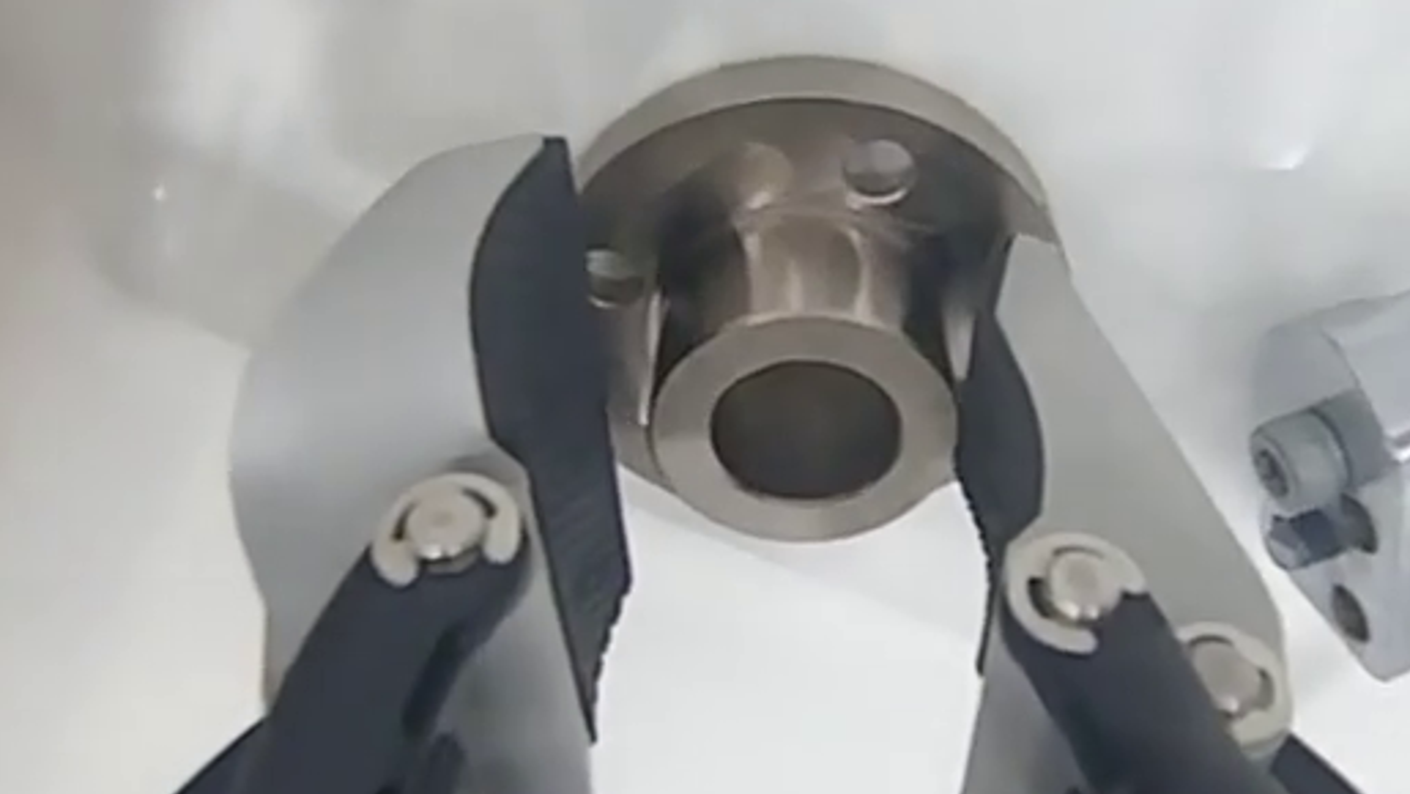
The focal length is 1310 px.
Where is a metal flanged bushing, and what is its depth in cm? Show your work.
Pixel: (806, 236)
Edge pixels: (690, 505), (867, 69)
Span in the image = sqrt((867 - 690)^2 + (505 - 69)^2) = 471 px
Actual span: about 4.7 cm
Distance = focal length * actual span / span in the image = 1310 * 4.7 / 471 = 13.1 cm
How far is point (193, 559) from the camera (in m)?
0.167
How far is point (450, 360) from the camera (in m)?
0.106
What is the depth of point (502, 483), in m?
0.101
